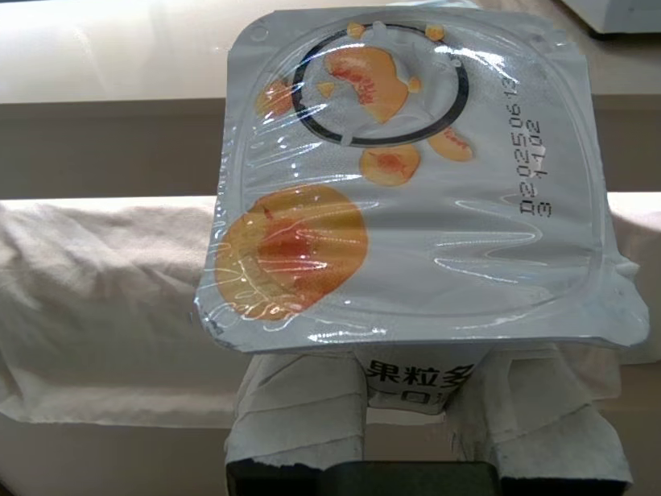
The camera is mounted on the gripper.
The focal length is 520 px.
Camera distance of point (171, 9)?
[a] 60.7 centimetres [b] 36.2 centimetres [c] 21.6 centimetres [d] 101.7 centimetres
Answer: a
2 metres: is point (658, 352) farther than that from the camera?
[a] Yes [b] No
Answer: b
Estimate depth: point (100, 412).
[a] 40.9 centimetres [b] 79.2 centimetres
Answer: b
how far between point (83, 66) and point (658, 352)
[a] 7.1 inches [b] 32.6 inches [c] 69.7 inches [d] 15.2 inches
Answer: b
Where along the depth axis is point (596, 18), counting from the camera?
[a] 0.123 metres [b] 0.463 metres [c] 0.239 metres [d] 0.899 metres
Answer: b
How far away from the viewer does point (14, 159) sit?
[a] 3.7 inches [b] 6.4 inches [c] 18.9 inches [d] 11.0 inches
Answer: c
